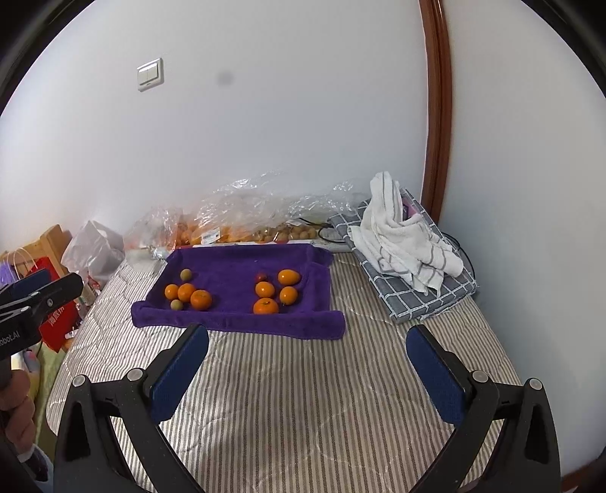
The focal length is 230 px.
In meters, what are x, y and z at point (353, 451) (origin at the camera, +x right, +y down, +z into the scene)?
(0.056, 0.234, 0.207)

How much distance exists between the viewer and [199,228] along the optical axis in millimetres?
574

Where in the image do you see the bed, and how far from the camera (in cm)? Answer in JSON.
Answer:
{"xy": [303, 398], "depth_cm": 27.5}

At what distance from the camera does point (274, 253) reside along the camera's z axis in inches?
20.42

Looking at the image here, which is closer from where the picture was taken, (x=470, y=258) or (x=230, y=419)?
(x=230, y=419)

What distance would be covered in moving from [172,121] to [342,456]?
793 millimetres

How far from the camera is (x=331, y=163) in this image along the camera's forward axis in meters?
0.597

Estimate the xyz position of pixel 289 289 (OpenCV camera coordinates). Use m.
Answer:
(-0.031, 0.054, 0.408)

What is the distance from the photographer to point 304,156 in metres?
0.582

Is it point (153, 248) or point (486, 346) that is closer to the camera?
point (486, 346)

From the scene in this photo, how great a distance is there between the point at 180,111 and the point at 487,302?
0.926 m

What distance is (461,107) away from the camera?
0.418m

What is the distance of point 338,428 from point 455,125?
0.718 meters

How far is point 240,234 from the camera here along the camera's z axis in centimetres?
56.9

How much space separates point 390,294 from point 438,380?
0.324 metres

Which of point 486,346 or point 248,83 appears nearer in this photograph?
point 486,346

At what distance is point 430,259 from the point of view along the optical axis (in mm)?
398

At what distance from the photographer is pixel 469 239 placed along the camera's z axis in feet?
1.653
